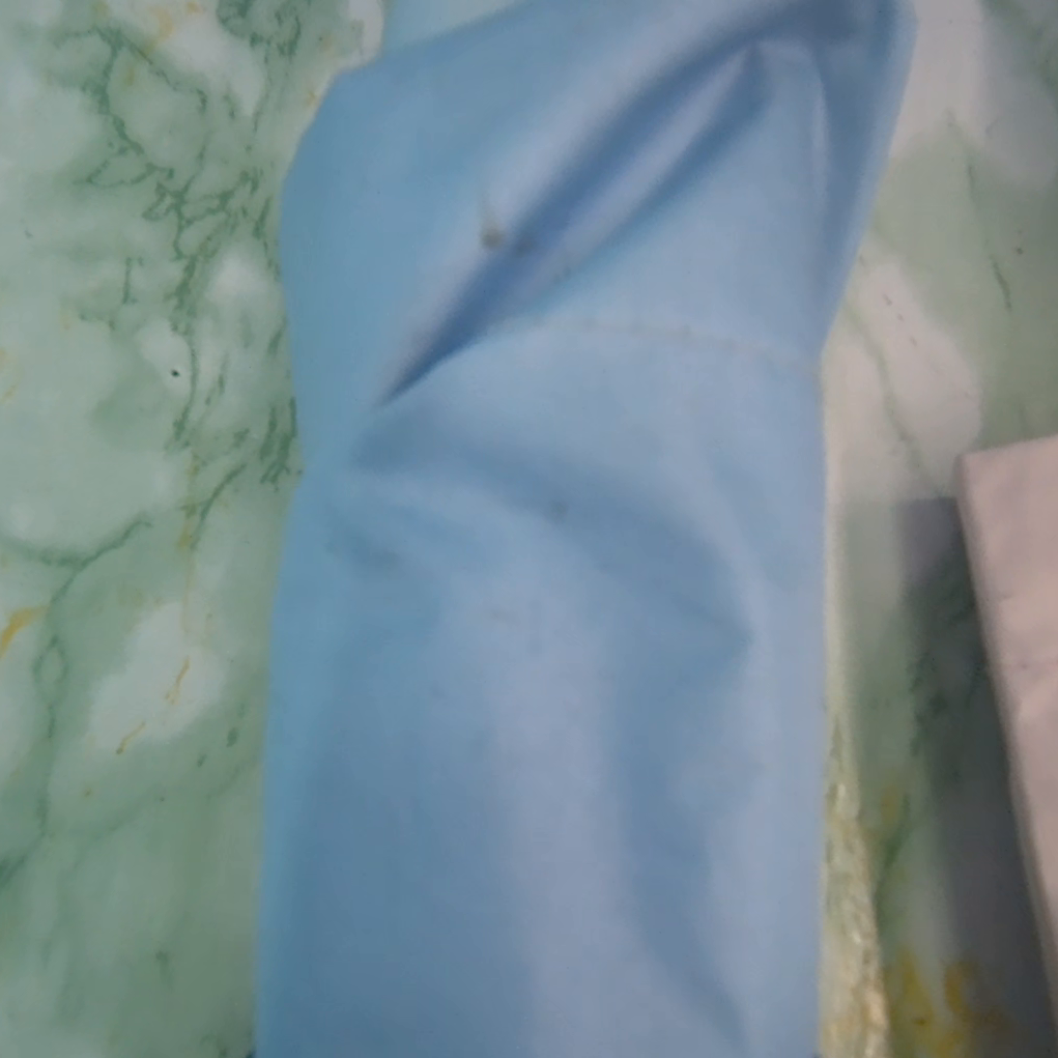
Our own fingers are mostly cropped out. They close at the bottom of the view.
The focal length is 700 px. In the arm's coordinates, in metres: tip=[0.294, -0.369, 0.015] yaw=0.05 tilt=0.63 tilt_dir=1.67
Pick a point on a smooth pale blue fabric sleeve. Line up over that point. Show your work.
Smooth pale blue fabric sleeve: pixel (576, 196)
Where the gripper would land: (516, 973)
Error right in the picture ≈ 0.008 m
Error up in the picture ≈ 0.084 m
Picture right, in the arm's axes = (cos(yaw), sin(yaw)) = (cos(0.05), sin(0.05)) = (0.999, 0.050)
Picture up, in the arm's axes = (-sin(yaw), cos(yaw)) = (-0.050, 0.999)
Move = error right · picture right + error up · picture up = 0.008 · (0.999, 0.050) + 0.084 · (-0.050, 0.999) = (0.004, 0.084) m
Goal = tip + move = (0.294, -0.369) + (0.004, 0.084) = (0.298, -0.285) m
Length of the move = √(0.004² + 0.084²) = 0.084 m
Lined up before the move (within 0.02 m)? 0.084 ≥ 0.02, so no
